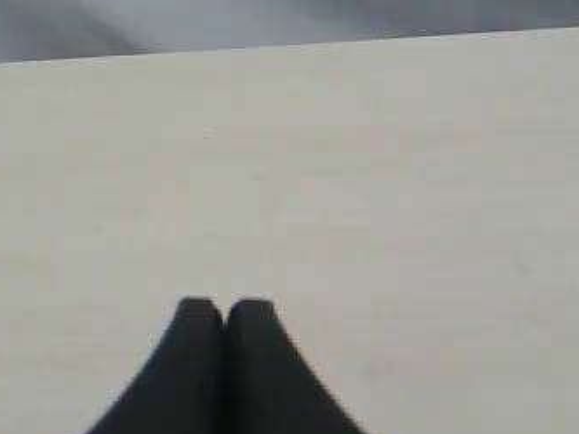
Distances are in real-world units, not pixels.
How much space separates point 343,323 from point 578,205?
163mm

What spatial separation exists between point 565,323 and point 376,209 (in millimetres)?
121

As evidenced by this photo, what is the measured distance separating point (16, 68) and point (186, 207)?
266 mm

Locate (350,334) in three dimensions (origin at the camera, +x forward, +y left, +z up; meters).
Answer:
(0.410, -0.028, -0.054)

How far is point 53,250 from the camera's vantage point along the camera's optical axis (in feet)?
1.54

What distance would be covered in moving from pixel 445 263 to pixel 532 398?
0.305ft

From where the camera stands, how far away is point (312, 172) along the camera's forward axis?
20.79 inches

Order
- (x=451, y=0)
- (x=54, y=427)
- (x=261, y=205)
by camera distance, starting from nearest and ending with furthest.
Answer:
(x=54, y=427) → (x=261, y=205) → (x=451, y=0)

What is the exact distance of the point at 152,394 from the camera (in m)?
0.09

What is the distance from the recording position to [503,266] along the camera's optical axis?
0.45 meters

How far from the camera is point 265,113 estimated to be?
0.59 meters

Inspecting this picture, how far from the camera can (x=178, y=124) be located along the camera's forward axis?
58.6 cm

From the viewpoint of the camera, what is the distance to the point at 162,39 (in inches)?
39.31

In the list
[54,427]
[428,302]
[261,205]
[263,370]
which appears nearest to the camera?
[263,370]

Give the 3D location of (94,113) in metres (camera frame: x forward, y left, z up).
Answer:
(0.603, 0.140, 0.074)

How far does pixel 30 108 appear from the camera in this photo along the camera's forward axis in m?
0.61

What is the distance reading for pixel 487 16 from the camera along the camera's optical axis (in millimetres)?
988

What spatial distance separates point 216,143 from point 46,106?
145mm

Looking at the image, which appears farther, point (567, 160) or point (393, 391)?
point (567, 160)

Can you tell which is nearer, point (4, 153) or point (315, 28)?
point (4, 153)

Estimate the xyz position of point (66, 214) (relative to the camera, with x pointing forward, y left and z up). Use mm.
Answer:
(498, 131, 1)

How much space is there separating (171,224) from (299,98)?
0.17 m
